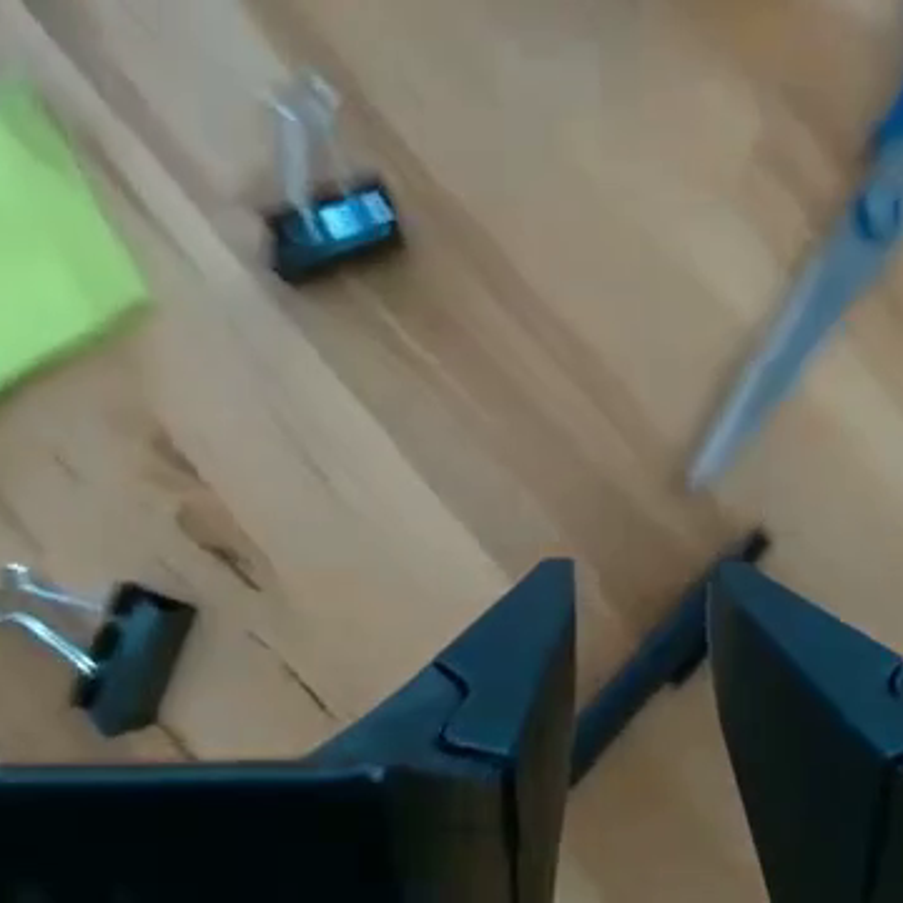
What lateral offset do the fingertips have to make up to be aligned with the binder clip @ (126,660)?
Left: 12.0 cm.
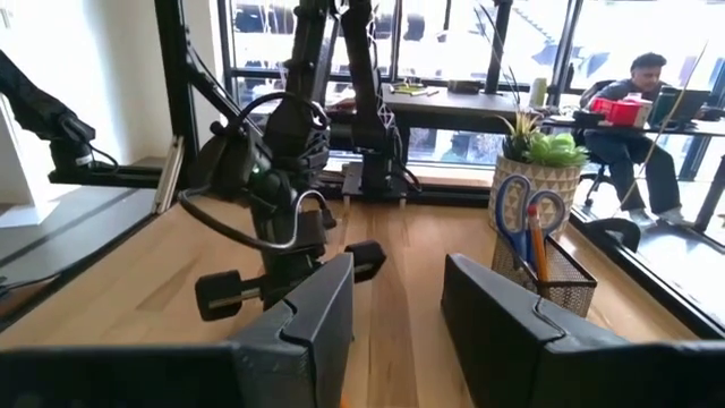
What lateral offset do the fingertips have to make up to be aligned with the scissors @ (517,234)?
Right: 13.4 cm.
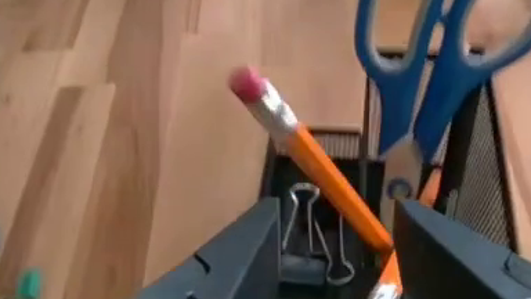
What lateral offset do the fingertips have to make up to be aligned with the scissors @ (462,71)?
Right: 5.3 cm.
